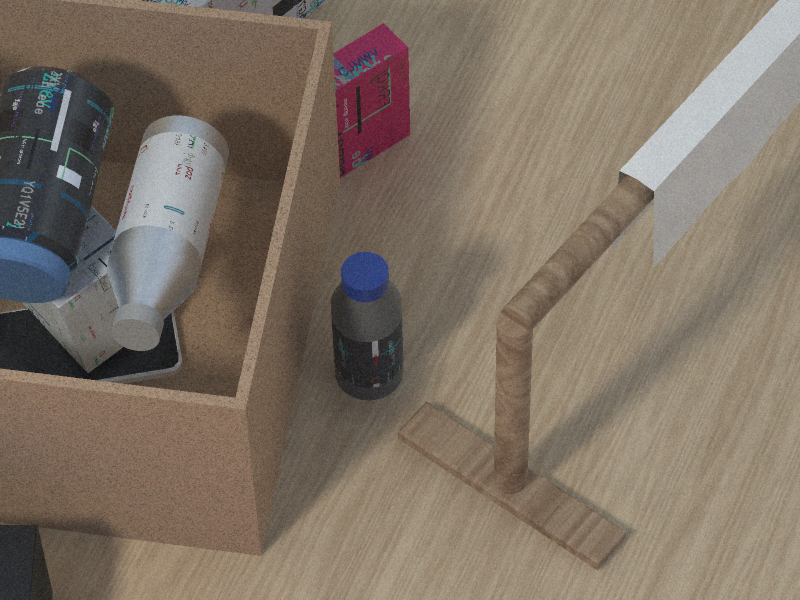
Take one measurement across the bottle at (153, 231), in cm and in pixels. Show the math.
True span ~ 5.6 cm
Opposite edges: (119, 222), (205, 245)
Apparent span = sqrt((205 - 119)**2 + (245 - 222)**2) = 89 px
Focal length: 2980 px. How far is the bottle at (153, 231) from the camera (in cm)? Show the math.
Depth = focal length * true span / apparent span = 2980 * 5.6 / 89 = 187.5 cm
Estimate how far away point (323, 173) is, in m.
1.959
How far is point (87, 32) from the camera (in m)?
1.948
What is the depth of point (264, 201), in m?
2.038
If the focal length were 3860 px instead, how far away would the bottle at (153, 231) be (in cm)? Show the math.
Depth = focal length * true span / apparent span = 3860 * 5.6 / 89 = 242.9 cm
